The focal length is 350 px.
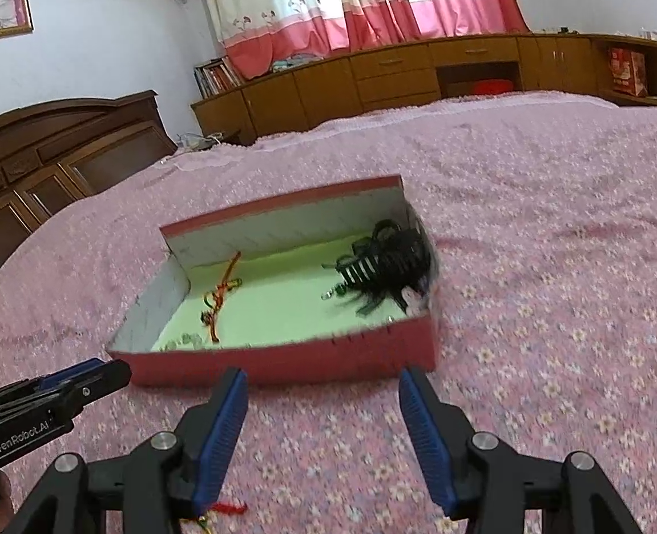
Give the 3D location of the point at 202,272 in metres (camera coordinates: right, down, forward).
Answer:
(-0.152, 0.005, 0.406)

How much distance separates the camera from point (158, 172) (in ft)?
3.717

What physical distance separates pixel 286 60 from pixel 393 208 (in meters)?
2.285

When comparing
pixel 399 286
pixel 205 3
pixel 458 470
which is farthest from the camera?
pixel 205 3

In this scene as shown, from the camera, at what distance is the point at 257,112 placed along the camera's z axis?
2.178 m

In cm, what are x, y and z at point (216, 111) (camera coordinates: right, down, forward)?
(-77.8, -110.4, 220.6)

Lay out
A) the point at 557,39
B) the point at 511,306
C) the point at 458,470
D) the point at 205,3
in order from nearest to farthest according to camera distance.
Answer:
the point at 458,470
the point at 511,306
the point at 557,39
the point at 205,3

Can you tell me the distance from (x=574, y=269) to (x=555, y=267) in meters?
0.019

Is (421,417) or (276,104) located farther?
(276,104)

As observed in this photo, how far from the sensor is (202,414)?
8.5 centimetres

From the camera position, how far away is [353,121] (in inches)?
47.32

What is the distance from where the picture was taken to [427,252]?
0.289 meters

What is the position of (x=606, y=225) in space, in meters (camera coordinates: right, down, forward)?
(0.286, -0.047, 0.276)

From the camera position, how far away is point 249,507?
17.2cm

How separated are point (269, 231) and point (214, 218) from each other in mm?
63

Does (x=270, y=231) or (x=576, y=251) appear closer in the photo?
(x=576, y=251)

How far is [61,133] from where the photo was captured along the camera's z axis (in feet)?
3.638

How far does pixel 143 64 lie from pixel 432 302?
2394mm

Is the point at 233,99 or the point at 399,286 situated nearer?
the point at 399,286

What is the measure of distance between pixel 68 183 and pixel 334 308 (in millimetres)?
1369

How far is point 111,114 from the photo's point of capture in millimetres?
1396

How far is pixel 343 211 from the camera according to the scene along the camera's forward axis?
13.59 inches

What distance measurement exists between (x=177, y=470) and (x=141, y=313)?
0.307 meters
